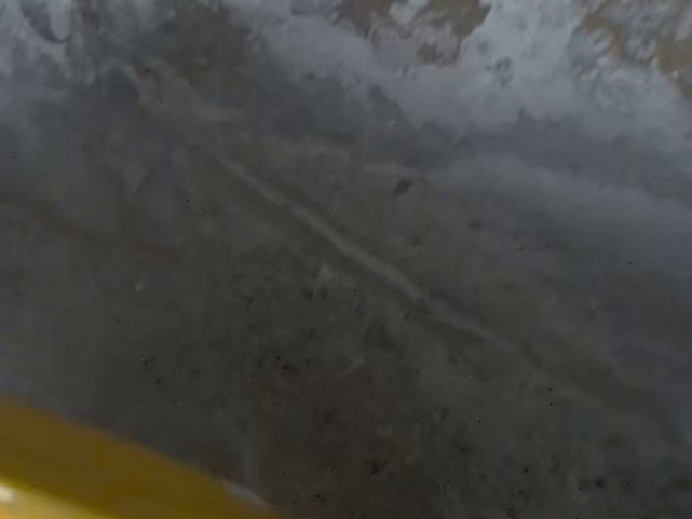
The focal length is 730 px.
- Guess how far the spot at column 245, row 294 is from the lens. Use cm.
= 13.4
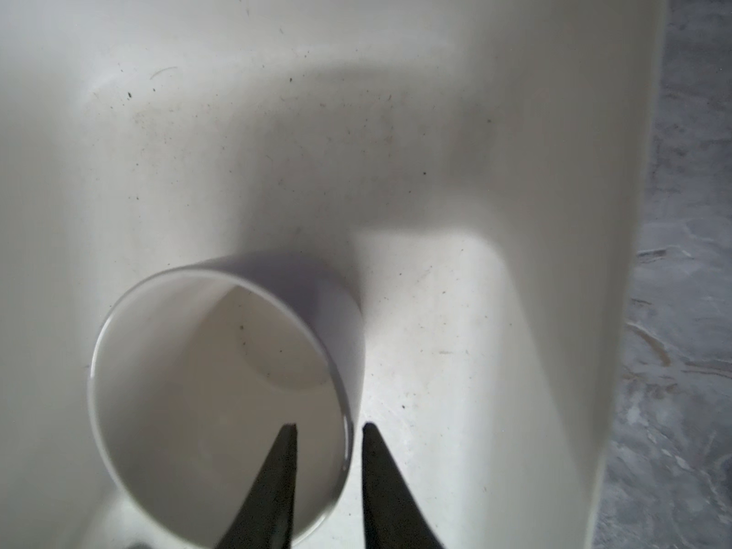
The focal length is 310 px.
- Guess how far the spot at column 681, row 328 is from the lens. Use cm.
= 16.3
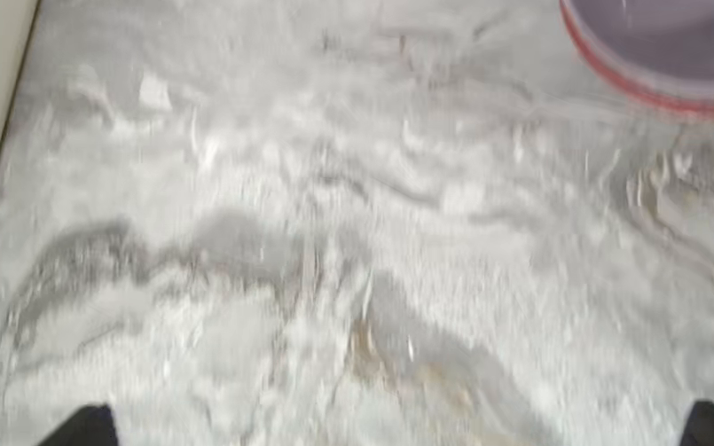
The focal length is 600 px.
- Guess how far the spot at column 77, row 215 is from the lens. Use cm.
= 42.4
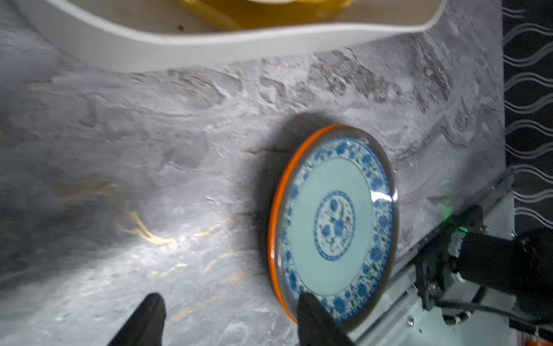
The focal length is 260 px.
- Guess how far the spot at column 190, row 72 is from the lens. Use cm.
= 15.4
